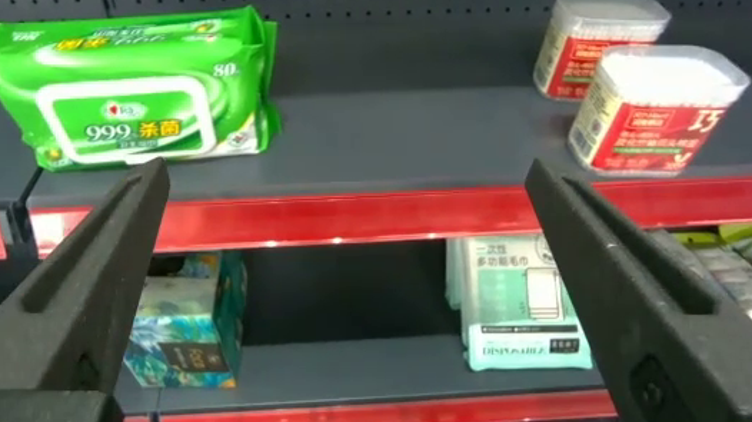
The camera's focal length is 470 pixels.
If I'm looking through this camera, how far away is the green wipes pack near (130, 85)?
Answer:
0.317 meters
For this image, determine the depth of the tubs near (652, 97).
Answer:
0.314 meters
Determine whether the tubs near (652, 97) is wider than 0.2 meters.
Answer:
nope
